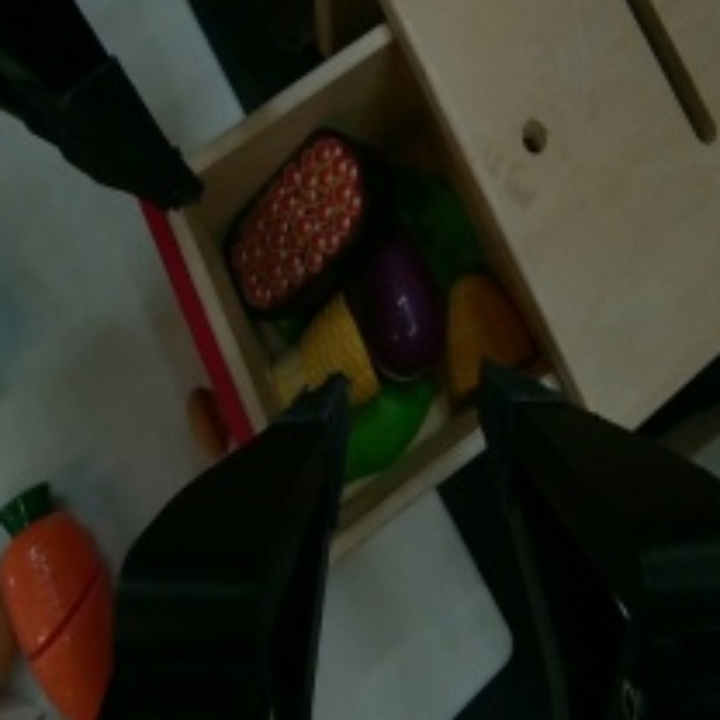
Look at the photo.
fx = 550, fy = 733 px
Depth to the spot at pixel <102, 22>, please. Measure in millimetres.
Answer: 287 millimetres
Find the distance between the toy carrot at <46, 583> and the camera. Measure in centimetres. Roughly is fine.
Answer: 23 centimetres
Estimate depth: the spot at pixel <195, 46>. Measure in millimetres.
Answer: 287 millimetres
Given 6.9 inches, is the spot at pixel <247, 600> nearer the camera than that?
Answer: yes
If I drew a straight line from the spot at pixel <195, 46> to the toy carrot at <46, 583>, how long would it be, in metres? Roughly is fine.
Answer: 0.21 metres
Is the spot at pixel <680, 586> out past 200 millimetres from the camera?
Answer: no
